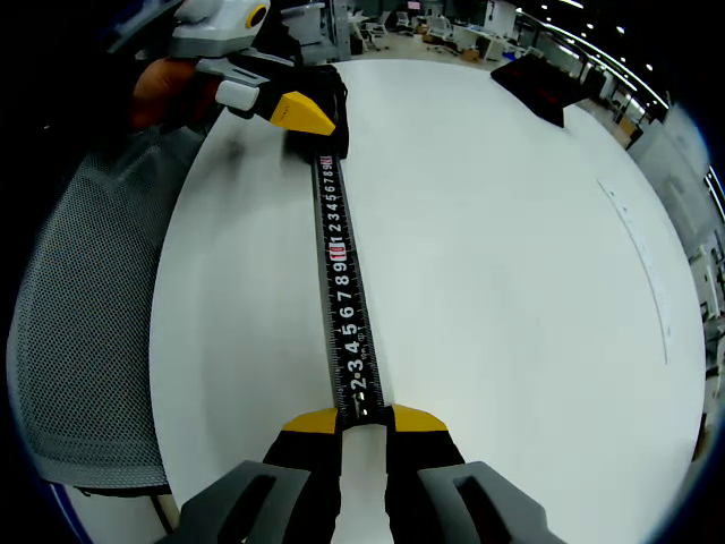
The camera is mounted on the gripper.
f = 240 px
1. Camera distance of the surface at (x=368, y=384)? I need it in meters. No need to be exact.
Looks like 0.11 m.
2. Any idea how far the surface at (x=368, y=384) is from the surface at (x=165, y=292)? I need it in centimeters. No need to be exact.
Looks like 19 cm.
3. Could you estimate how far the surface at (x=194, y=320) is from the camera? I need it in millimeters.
146 mm or so.
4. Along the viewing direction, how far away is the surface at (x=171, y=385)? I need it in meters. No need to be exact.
Roughly 0.13 m.
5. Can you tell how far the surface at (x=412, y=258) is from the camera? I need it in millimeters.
Estimated at 155 mm.
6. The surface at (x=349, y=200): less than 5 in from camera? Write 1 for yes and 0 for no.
0
